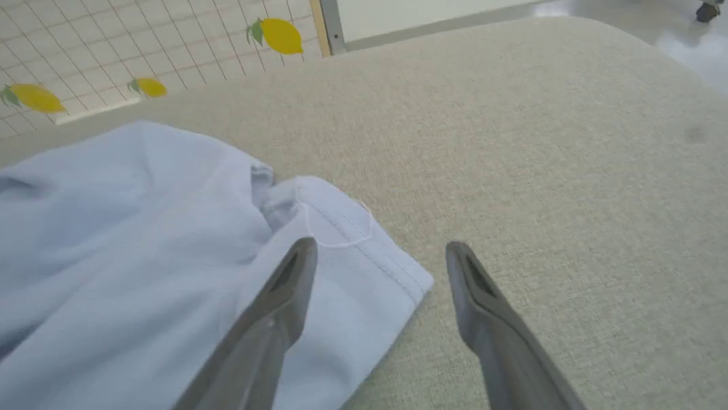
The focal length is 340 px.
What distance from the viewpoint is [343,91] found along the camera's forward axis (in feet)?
1.013

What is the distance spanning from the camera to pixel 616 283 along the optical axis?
166mm

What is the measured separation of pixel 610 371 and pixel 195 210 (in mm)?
212

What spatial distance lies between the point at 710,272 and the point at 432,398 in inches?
6.27

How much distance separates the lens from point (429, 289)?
0.168 meters

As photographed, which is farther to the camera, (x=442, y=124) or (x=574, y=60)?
(x=574, y=60)

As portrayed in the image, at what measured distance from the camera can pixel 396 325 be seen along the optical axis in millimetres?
151

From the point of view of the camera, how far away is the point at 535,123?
0.810ft

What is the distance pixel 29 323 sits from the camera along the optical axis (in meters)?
0.154

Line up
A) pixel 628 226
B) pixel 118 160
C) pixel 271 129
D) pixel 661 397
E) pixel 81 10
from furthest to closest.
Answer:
pixel 81 10 > pixel 271 129 > pixel 118 160 > pixel 628 226 > pixel 661 397

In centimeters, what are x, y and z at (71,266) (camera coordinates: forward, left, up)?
(18.2, 16.1, -3.4)

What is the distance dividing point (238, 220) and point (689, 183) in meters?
0.270

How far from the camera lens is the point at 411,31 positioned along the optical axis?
3.385ft

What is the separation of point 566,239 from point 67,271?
272 mm

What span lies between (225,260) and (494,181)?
164mm

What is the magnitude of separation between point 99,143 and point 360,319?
0.236 metres

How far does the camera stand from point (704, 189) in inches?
7.74

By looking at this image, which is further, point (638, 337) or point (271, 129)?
point (271, 129)

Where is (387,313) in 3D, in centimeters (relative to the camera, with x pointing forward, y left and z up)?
(15.0, -1.1, -4.9)

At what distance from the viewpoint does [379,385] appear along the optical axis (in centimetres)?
14.7

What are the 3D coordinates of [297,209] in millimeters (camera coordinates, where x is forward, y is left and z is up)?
(164, 32, -2)

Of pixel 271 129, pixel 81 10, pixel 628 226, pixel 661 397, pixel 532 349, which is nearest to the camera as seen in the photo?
pixel 532 349

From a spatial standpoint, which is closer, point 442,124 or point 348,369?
point 348,369
